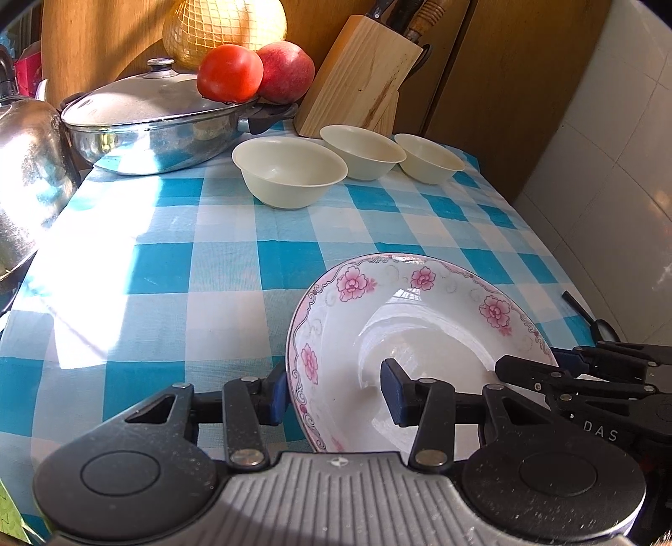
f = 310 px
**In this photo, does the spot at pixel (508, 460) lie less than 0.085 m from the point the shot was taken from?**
yes

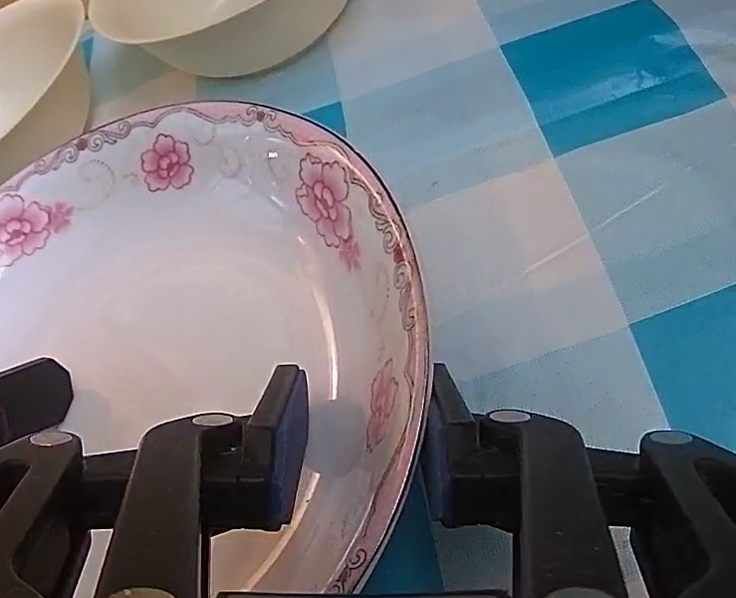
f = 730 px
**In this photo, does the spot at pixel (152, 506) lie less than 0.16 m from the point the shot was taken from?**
yes

